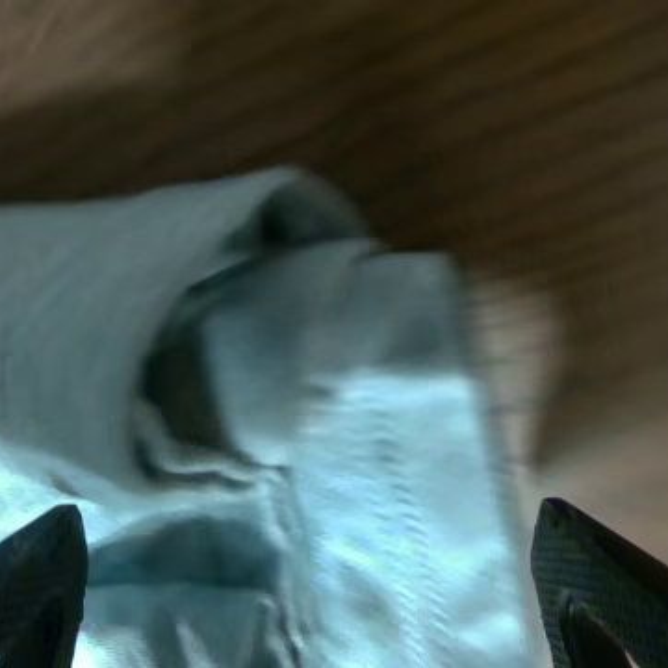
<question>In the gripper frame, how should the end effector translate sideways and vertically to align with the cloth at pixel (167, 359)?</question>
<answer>left by 0.020 m / up by 0.030 m</answer>
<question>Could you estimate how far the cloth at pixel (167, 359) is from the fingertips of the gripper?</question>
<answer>0.037 m</answer>
